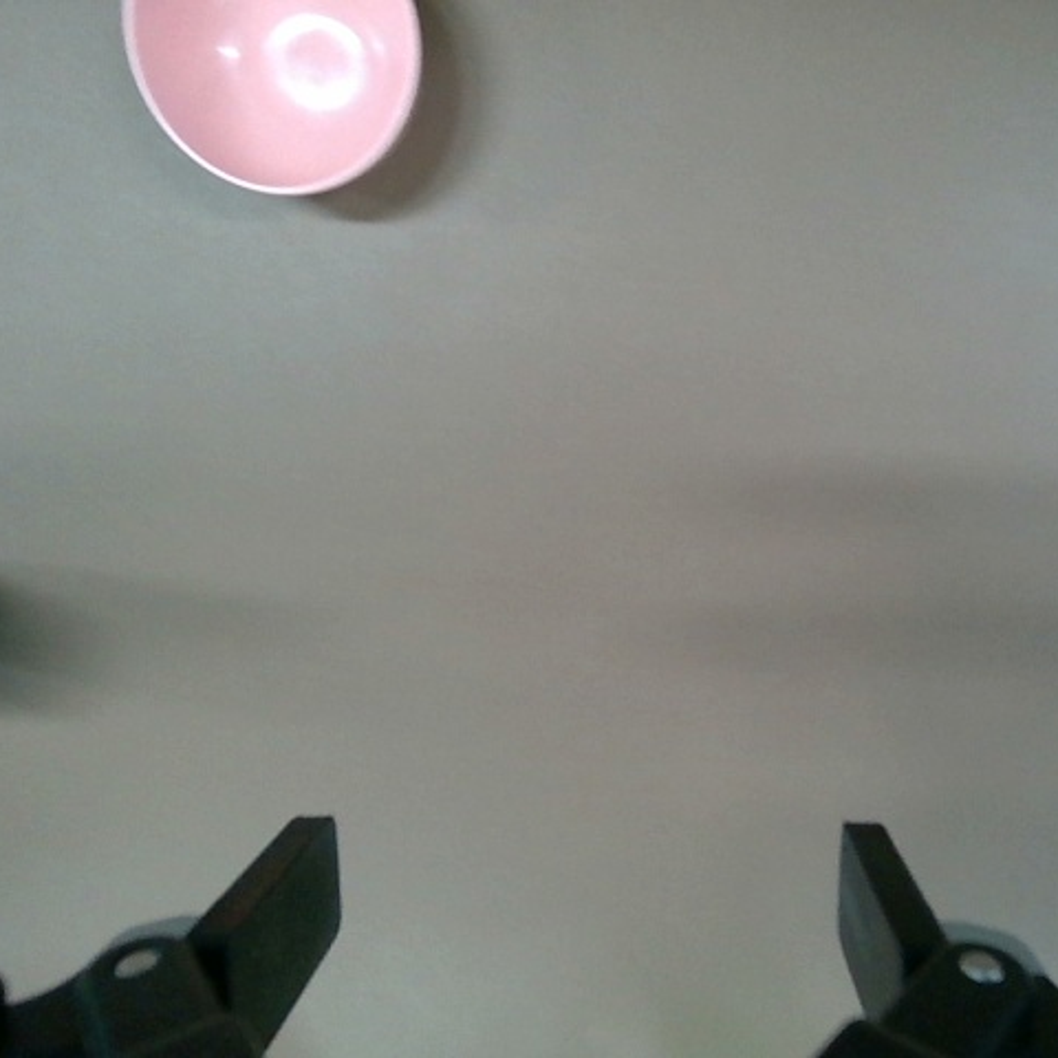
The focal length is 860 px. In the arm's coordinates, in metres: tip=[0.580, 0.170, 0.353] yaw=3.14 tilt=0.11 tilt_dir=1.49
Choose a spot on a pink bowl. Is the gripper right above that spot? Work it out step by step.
Pink bowl: pixel (283, 93)
Going straight down, the gripper lands at: (634, 500)
Gap right in the image ≈ -0.180 m
Gap up in the image ≈ 0.222 m
Image right, in the arm's axes = (cos(yaw), sin(yaw)) = (cos(3.14), sin(3.14)) = (-1.000, 0.002)
Image up, in the arm's axes = (-sin(yaw), cos(yaw)) = (-0.002, -1.000)
Move = gap right * image right + gap up * image up = -0.180 * (-1.000, 0.002) + 0.222 * (-0.002, -1.000) = (0.180, -0.222) m
Target = tip + move = (0.580, 0.170) + (0.180, -0.222) = (0.760, -0.052) m
Length of the move = sqrt(0.180^2 + (-0.222)^2) = 0.286 m
Lined up (within 0.02 m)? 0.286 >= 0.02, so no
